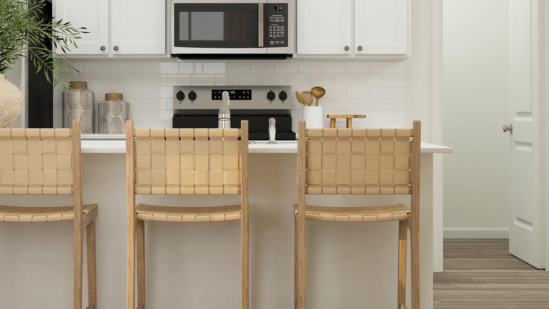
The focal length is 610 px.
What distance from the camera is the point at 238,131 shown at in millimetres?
2248

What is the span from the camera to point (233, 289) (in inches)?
105

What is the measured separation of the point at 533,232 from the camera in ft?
15.0

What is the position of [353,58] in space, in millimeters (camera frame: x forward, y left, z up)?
(4270, -551, 673)

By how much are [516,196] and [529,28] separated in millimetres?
1305

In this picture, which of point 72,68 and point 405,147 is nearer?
point 405,147

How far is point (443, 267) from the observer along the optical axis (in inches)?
177

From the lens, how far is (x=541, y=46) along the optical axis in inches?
174

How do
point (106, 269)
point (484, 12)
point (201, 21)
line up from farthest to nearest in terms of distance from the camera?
point (484, 12), point (201, 21), point (106, 269)

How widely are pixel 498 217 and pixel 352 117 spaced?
2.21m

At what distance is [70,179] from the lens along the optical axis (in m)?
2.28

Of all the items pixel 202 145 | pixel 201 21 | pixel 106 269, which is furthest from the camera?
pixel 201 21

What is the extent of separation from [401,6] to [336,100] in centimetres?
79

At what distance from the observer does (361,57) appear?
419 cm

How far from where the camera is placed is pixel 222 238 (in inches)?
104

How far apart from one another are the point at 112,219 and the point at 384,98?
2.39 m

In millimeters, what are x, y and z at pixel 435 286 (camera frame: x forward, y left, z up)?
(4006, -1021, -832)

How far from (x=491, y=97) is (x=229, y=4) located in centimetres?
274

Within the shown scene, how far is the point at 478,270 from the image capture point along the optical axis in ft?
14.6

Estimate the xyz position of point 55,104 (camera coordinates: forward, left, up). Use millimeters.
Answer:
(4128, 1501, 342)

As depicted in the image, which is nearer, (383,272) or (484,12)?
(383,272)

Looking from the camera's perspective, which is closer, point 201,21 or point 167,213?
point 167,213

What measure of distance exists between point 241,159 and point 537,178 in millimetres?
3011
